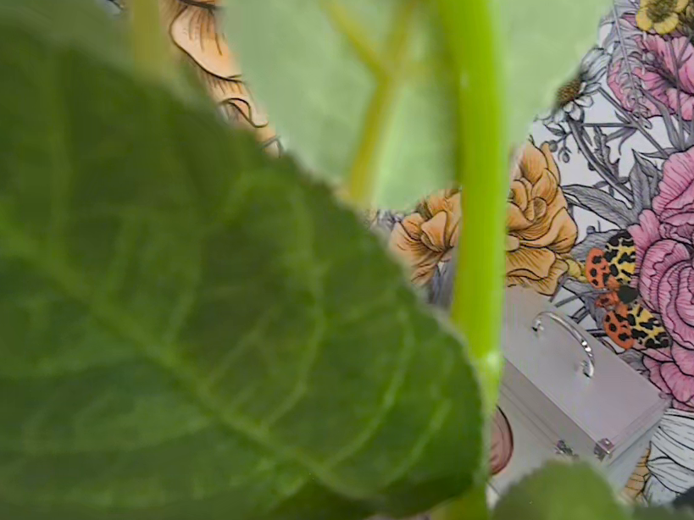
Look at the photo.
| estimated depth of the surface at [646, 37] (millimeters) | 631 |
| extra depth of the surface at [642, 154] over the surface at [482, 428] (millimeters) | 599 |
| camera depth of the surface at [684, 340] (millimeters) | 683 |
| foreground pick, the surface at [438, 504] vs the surface at [579, 362] | surface at [438, 504] |
